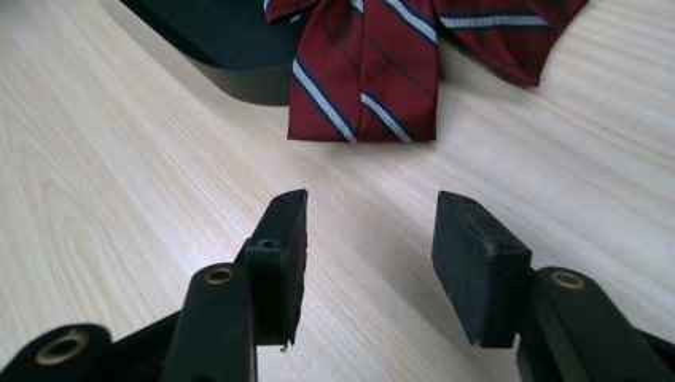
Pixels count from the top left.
3D dist pixel [618, 35] to pixel [419, 158] ... 98 mm
viewer distance to pixel [637, 284] ... 115 mm
pixel [524, 78] distance from lens ... 139 mm
pixel [343, 245] camera distance ... 148 mm
depth at pixel [419, 158] ... 152 mm
closer one (pixel [564, 343], pixel [346, 196]) ... pixel [564, 343]
